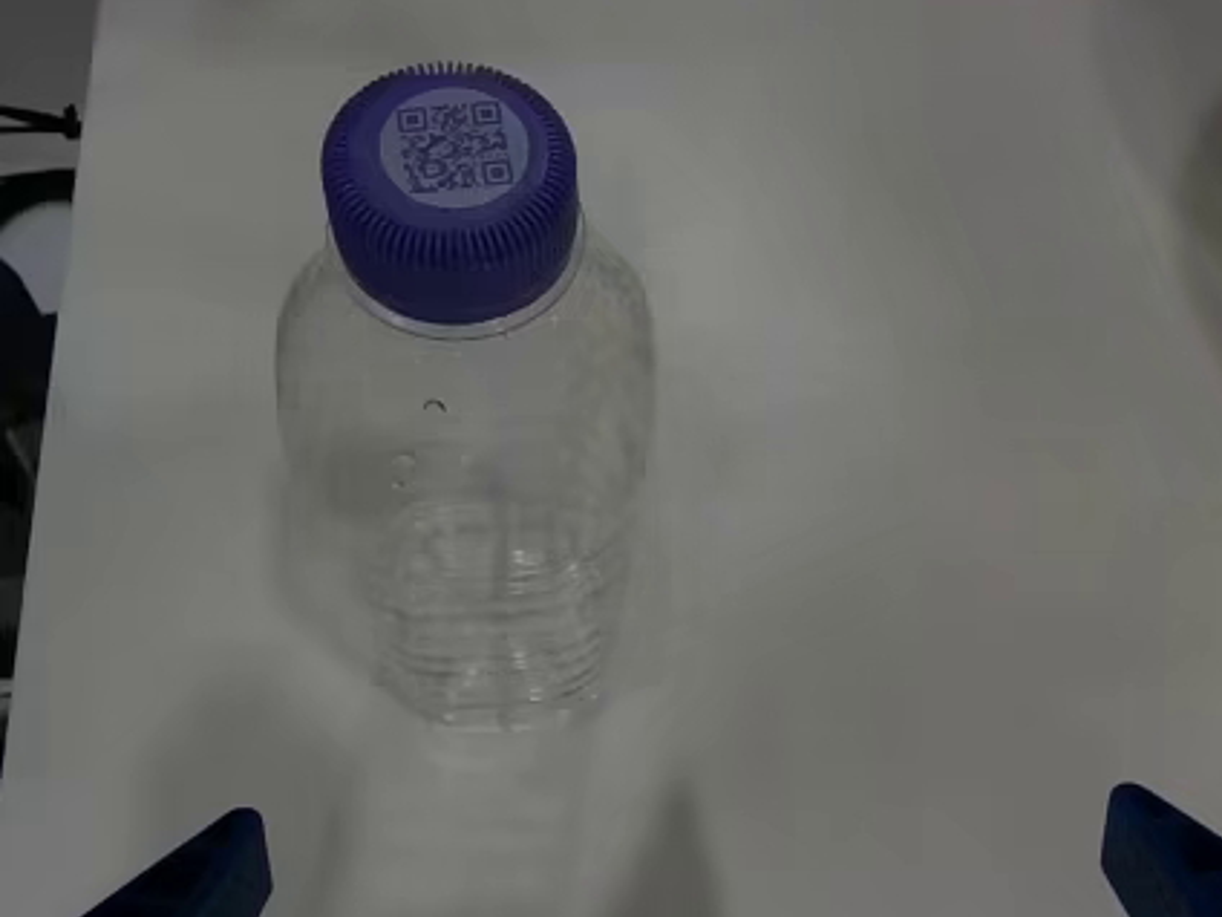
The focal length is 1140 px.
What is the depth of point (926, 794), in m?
0.321
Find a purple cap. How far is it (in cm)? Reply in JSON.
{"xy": [419, 191], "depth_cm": 13.3}
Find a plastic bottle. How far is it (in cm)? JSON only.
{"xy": [462, 408], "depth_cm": 15.6}
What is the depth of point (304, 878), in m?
0.291
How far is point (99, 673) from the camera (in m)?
0.303
